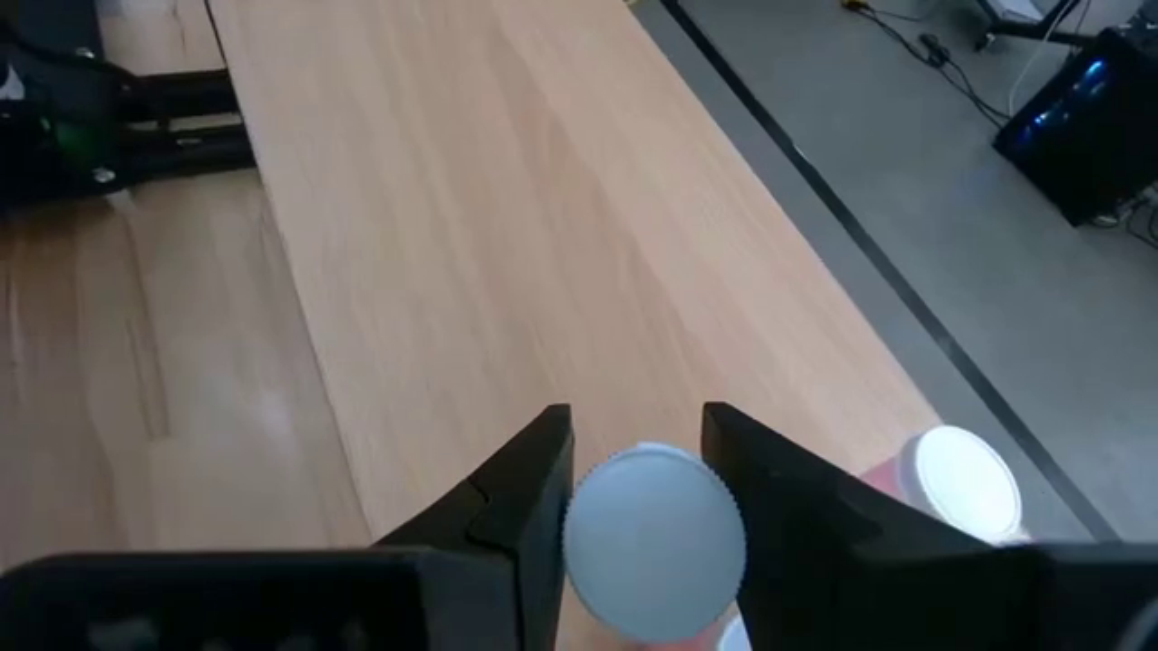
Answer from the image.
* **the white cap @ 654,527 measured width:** 0.026 m
